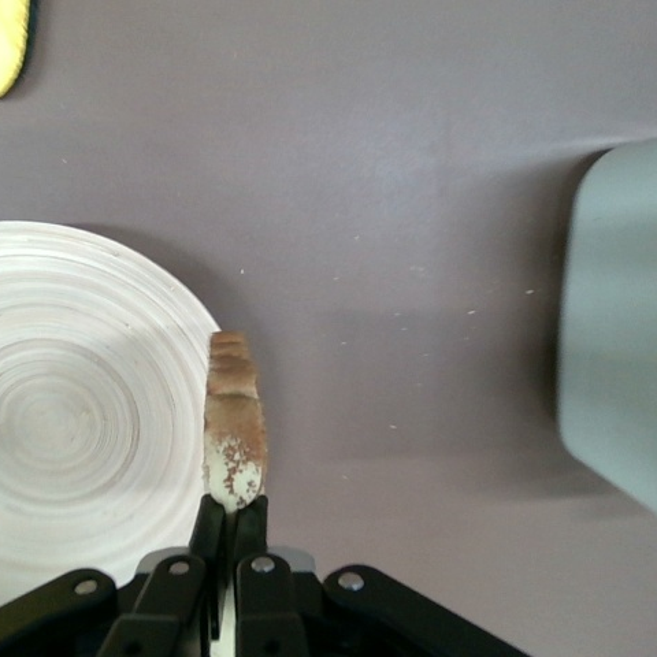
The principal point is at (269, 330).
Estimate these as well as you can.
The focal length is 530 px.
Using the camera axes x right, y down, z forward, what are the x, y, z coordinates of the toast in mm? -10, 30, 149
